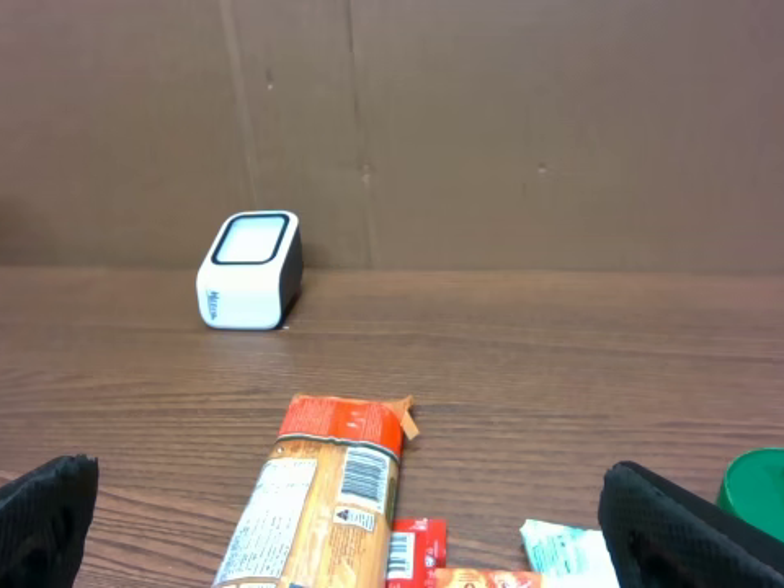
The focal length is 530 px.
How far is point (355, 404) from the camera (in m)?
0.366
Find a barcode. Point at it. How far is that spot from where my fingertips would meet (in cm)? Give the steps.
Where the fingertips would meet: at (348, 486), depth ≈ 9.5 cm
Barcode: at (363, 487), depth ≈ 30.0 cm
Ahead = object depth − fingertip depth = 30.0 − 9.5 = 20.5 cm
Right of the fingertips ≈ 0.8 cm
Down from the fingertips ≈ 7.6 cm
Total distance = √(ahead² + right² + down²) = √(20.5² + 0.8² + 7.6²) = 21.9 cm
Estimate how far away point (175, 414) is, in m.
0.428
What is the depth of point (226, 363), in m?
0.491
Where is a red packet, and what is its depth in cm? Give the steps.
Pixel: (417, 536)
Edges: (389, 553), (445, 553)
Size in pixels = 445 − 389 = 56 px
Physical size ≈ 3.0 cm
Distance from the camera = focal length × physical size ÷ size in pixels = 530 × 3.0 ÷ 56 = 28.4 cm
